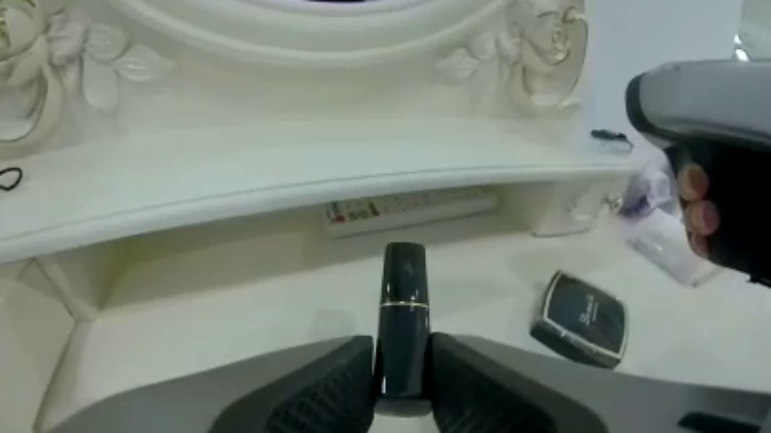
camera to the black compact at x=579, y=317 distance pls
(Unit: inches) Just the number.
7
